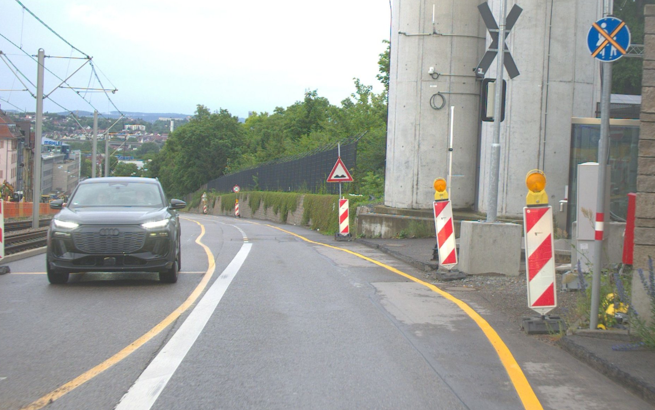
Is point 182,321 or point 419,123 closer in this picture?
point 182,321

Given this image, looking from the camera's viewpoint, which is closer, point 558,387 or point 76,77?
point 558,387

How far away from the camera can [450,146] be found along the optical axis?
116ft

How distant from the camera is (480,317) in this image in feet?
45.5

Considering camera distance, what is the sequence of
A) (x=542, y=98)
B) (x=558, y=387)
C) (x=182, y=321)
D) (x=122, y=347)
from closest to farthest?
(x=558, y=387), (x=122, y=347), (x=182, y=321), (x=542, y=98)

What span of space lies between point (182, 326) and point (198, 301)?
256cm

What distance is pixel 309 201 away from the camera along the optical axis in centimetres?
6487

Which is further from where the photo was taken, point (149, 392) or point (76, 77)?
point (76, 77)

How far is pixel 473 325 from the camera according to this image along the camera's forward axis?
13.2 meters

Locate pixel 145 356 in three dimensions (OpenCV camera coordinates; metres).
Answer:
(-1.60, 1.32, 10.60)

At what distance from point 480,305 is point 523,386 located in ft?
20.6

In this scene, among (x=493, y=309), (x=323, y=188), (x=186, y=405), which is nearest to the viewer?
(x=186, y=405)

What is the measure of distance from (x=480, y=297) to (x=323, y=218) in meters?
37.8

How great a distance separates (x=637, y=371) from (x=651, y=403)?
30.6 inches

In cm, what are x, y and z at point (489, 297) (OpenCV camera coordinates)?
(223, 126, 1658)

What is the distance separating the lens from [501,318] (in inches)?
550

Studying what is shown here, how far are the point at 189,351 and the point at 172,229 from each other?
738 centimetres

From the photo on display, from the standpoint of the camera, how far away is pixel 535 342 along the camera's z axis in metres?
12.0

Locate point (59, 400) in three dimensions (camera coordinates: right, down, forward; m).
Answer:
(-1.88, 1.36, 8.46)

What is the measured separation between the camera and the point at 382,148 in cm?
5180

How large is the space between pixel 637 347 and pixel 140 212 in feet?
30.8

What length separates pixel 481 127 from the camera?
35.6 m

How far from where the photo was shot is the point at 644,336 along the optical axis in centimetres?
1091
